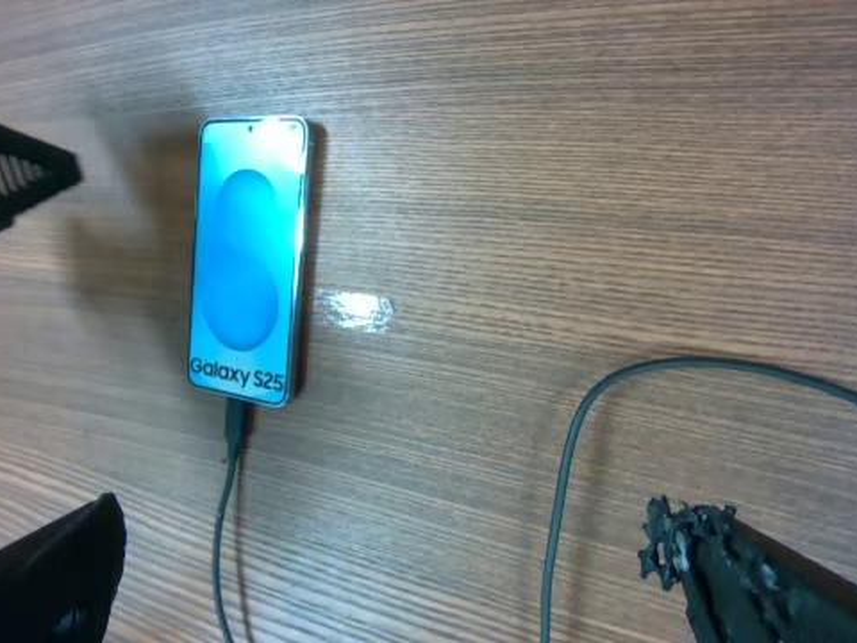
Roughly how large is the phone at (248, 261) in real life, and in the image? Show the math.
True span ≈ 14.5 cm
Endpoints: (240, 397), (257, 117)
Span in the image = √((257 − 240)² + (397 − 117)²) = 281 px
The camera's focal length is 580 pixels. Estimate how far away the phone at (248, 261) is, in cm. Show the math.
Depth = focal length × true span ÷ span in the image = 580 × 14.5 ÷ 281 = 29.9 cm
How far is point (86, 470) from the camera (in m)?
0.371
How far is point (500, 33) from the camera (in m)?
0.253
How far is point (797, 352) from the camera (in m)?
0.216
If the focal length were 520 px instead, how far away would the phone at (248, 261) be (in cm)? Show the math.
Depth = focal length × true span ÷ span in the image = 520 × 14.5 ÷ 281 = 26.8 cm
